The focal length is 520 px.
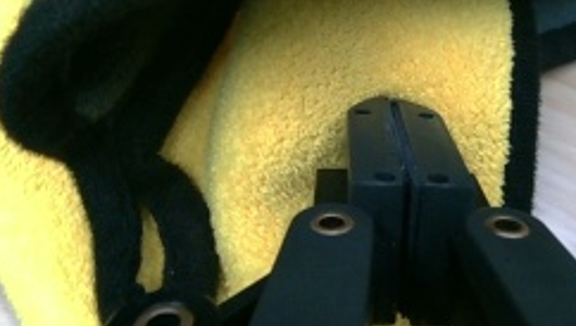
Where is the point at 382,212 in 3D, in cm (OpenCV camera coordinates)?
(1.4, 0.7, 7.6)

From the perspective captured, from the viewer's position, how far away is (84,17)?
0.283 feet

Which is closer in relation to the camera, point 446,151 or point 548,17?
point 446,151

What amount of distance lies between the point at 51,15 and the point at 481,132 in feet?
0.27

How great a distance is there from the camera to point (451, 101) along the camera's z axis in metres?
0.11

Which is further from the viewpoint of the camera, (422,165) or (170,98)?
(170,98)

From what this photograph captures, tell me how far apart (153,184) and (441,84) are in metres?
0.06

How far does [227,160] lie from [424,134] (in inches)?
1.54

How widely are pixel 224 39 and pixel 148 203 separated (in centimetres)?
4.5

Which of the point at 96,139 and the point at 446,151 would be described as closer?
the point at 446,151

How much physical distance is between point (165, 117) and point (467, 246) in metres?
0.07

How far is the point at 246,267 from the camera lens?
97 mm

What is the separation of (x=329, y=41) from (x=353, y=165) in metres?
0.04

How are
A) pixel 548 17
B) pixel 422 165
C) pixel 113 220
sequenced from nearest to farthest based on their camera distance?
1. pixel 422 165
2. pixel 113 220
3. pixel 548 17

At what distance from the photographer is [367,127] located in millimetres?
92

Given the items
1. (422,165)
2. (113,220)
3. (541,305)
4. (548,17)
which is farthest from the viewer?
(548,17)

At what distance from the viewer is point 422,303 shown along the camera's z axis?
7.7cm

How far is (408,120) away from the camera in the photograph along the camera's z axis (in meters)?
0.09

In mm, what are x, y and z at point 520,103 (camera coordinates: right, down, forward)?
(49, -12, 104)

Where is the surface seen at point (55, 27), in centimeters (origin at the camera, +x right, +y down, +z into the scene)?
(-3.7, -2.2, 8.7)

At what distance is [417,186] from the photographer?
74 millimetres

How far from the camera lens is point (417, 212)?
0.07 metres

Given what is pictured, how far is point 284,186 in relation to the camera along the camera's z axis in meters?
0.10
